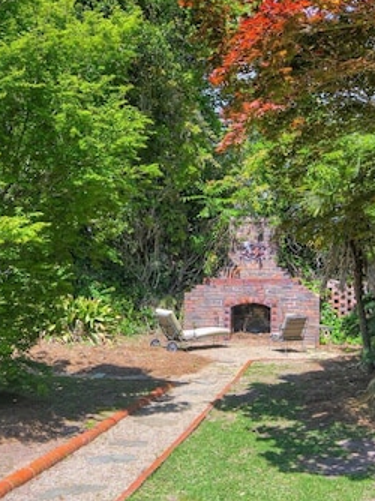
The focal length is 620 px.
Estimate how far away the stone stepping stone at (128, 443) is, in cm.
627.0
